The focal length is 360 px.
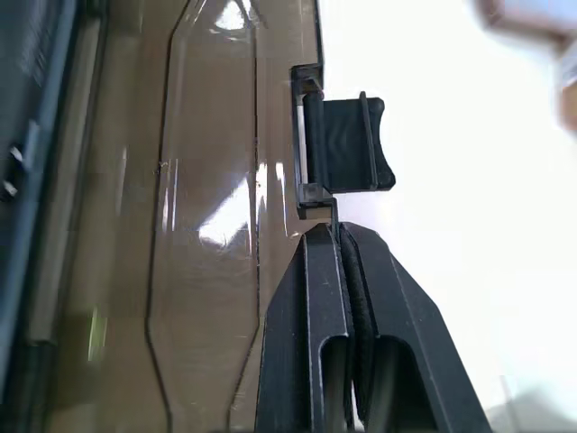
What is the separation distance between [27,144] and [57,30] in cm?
4.4

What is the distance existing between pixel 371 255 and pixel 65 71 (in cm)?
12.3

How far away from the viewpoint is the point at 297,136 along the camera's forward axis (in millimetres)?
118

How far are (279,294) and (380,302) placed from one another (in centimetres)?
1.9

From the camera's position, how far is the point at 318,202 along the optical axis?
104 millimetres

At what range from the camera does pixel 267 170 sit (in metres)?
0.132

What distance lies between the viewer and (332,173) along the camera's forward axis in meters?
0.105

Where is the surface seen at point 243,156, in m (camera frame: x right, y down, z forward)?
(-0.016, -0.022, 0.135)

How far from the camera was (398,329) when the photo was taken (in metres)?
0.060

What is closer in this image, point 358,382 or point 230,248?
point 358,382

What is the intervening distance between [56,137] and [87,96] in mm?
20

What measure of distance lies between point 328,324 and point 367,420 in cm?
2.1

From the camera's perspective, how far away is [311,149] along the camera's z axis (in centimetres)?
10.9

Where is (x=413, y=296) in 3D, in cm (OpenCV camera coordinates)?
(2.4, 1.5, 6.7)

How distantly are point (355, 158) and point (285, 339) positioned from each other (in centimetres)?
6.3

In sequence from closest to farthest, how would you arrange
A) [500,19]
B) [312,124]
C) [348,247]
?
[348,247]
[312,124]
[500,19]

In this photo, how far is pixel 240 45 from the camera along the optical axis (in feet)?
0.492

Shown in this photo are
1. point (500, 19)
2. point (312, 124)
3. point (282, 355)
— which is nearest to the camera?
point (282, 355)

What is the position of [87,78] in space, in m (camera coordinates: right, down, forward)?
(-0.074, -0.051, 0.131)

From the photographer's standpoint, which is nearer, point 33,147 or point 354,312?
point 354,312

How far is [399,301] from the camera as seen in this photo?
2.58 inches

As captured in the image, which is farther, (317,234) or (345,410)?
(317,234)

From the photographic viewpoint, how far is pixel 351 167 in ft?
0.346
